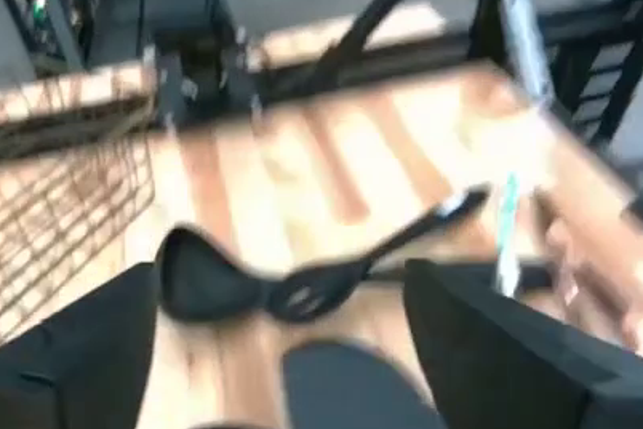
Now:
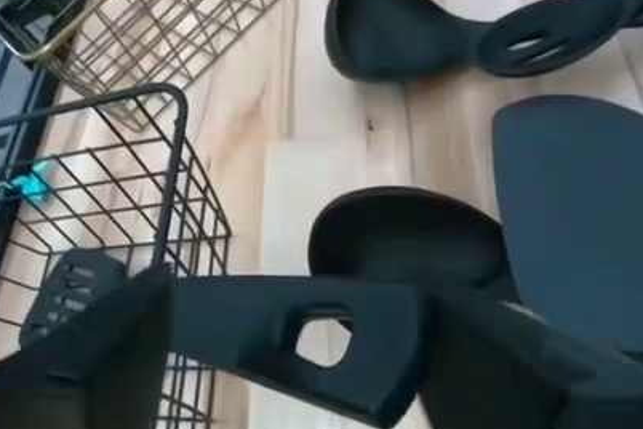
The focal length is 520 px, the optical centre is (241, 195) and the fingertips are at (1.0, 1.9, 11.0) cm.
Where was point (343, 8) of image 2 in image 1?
[166, 264]
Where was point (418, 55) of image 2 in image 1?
[225, 301]
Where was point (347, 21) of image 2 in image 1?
[171, 275]
